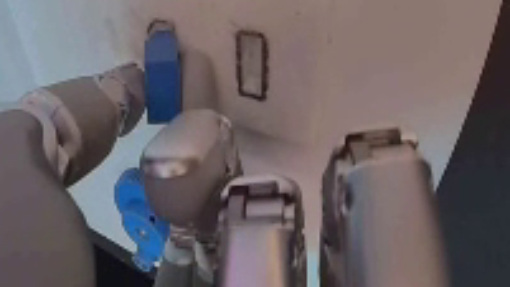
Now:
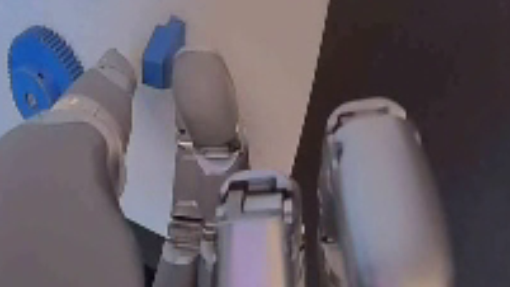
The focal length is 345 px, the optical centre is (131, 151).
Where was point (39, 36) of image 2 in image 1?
[150, 186]
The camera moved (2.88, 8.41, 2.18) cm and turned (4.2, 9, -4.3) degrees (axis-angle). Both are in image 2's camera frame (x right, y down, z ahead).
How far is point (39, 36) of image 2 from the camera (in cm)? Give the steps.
In image 1: (150, 186)
Lens distortion: too large to triangulate
Depth: about 18.6 cm
